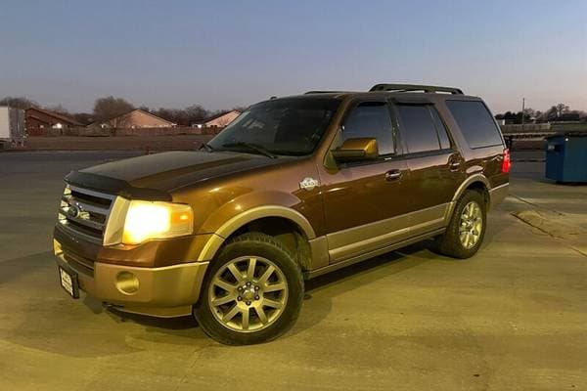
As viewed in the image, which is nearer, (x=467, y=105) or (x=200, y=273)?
(x=200, y=273)

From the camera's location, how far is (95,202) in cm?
376

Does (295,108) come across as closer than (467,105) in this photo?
Yes

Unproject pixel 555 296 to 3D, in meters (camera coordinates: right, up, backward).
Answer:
(2.44, -0.94, -4.88)

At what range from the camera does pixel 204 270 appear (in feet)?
11.8

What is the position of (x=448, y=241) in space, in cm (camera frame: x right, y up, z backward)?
(177, -53, -597)

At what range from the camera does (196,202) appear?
353 centimetres

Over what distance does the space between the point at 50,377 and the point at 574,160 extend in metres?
13.4

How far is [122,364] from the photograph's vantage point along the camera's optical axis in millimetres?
3564

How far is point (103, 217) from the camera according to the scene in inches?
142

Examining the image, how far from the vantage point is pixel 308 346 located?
3.83 m

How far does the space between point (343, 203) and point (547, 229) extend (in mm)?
4785

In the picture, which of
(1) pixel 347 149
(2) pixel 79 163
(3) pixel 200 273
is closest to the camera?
(3) pixel 200 273

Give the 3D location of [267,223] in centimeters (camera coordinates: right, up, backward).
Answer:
(-21, -22, -417)

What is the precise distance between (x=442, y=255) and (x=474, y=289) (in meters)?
1.23

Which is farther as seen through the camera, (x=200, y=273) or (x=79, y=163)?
(x=79, y=163)

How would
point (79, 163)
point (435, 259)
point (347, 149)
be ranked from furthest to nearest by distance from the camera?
point (79, 163) → point (435, 259) → point (347, 149)

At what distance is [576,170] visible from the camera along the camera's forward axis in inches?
524

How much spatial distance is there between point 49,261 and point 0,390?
314 centimetres

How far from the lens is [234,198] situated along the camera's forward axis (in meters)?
3.70

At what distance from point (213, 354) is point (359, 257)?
1.65 m

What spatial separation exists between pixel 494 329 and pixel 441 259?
6.84ft

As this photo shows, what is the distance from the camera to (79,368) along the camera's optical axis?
351 cm
